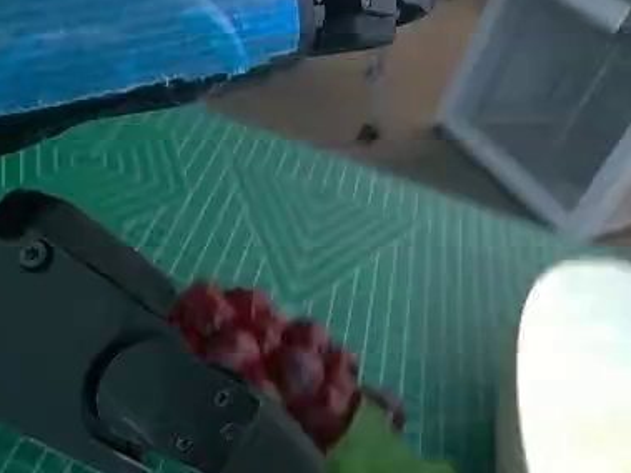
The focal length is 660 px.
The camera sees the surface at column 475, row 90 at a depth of 216.9 centimeters.
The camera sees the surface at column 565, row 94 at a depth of 191.5 centimeters.
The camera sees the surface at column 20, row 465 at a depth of 21.9 centimeters.
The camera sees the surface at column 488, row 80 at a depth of 213.5 centimeters.
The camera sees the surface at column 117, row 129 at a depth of 37.9 centimeters.
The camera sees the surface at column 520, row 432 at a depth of 23.2 centimeters.
